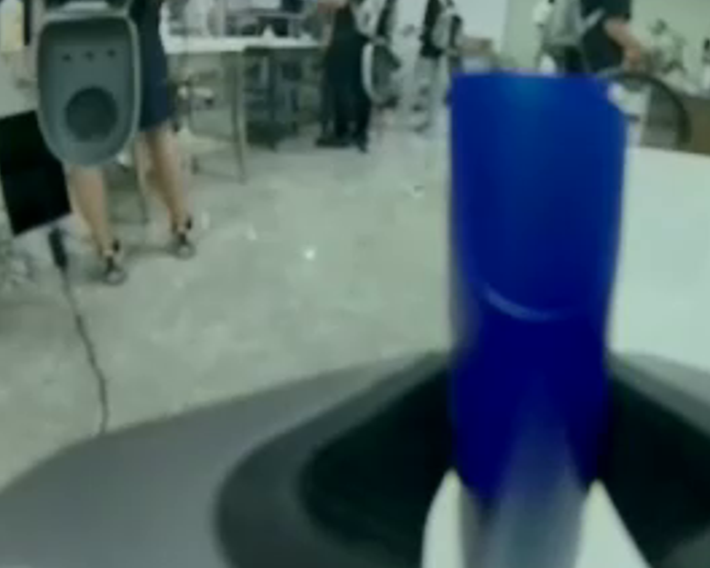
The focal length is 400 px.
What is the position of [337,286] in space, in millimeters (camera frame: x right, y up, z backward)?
(-61, -10, -1496)

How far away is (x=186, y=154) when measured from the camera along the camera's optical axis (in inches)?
81.67

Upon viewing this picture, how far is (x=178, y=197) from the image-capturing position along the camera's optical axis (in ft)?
5.44

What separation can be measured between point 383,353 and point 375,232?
0.74 meters

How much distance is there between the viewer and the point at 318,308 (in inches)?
55.25

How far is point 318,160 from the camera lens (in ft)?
8.82

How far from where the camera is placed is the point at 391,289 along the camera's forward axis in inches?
57.57

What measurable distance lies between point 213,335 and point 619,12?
1.84 m

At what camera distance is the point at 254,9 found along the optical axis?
11.830ft

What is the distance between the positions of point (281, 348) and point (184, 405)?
0.975 feet

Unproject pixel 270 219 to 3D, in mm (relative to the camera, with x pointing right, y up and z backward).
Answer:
(-394, 283, -1957)

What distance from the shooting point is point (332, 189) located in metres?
2.25

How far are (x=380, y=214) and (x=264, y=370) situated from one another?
1039 mm

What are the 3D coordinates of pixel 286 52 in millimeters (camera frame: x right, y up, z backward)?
(-563, 1525, -2602)

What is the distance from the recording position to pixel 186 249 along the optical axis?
5.580 ft

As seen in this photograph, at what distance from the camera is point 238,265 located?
1.64 meters
